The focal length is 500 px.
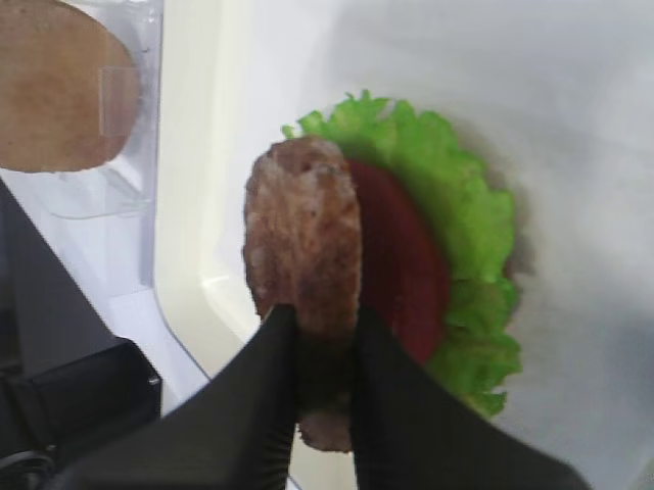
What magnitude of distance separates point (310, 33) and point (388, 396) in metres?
0.151

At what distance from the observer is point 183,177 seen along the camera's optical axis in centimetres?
26.3

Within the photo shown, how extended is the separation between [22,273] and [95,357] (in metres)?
0.356

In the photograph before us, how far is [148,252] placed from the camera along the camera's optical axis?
1.141 feet

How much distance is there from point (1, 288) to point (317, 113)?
848 mm

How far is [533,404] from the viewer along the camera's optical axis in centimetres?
15.1

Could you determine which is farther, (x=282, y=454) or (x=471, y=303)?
(x=471, y=303)

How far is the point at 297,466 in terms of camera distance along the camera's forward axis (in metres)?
0.221

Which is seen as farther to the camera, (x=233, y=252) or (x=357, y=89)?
(x=233, y=252)

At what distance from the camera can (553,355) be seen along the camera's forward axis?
143mm

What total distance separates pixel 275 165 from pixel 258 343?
0.049 meters

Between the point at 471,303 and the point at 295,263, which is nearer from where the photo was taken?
the point at 295,263

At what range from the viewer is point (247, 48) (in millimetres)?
220

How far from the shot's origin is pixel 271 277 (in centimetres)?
14.4

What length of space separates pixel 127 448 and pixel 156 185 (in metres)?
0.216

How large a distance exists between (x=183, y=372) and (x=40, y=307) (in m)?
0.426

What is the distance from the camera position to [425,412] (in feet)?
0.239

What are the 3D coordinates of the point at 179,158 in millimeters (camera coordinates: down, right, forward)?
(-36, -77, 257)

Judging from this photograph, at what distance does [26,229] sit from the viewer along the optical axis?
63.6 cm

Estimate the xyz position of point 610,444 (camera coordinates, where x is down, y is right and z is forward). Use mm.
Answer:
(59, 76, 137)

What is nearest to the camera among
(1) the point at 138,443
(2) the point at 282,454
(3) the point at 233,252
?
(1) the point at 138,443

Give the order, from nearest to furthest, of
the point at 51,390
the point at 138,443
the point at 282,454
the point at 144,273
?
1. the point at 138,443
2. the point at 282,454
3. the point at 144,273
4. the point at 51,390

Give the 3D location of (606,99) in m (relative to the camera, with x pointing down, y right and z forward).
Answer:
(-0.031, 0.066, 0.120)
